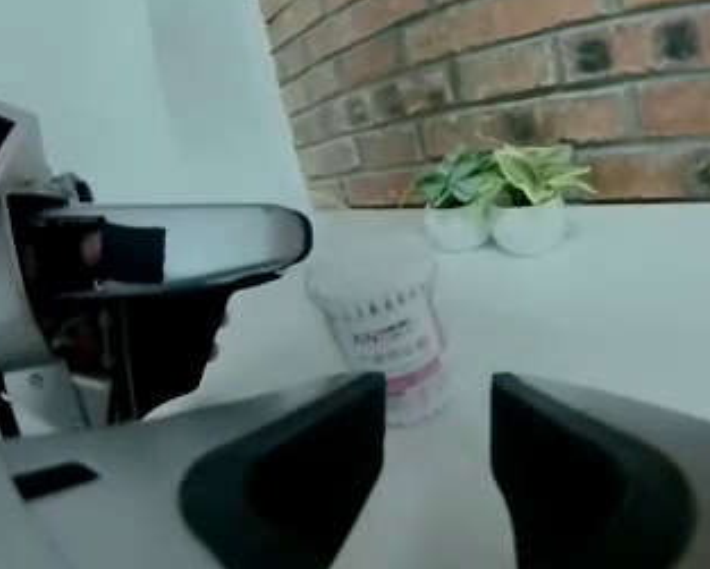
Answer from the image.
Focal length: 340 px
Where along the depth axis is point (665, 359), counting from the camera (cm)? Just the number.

12.1

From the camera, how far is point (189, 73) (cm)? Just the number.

47.1

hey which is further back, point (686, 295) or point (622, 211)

point (622, 211)

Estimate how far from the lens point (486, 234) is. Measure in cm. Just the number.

26.3

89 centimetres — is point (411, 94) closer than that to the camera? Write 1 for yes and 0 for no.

1

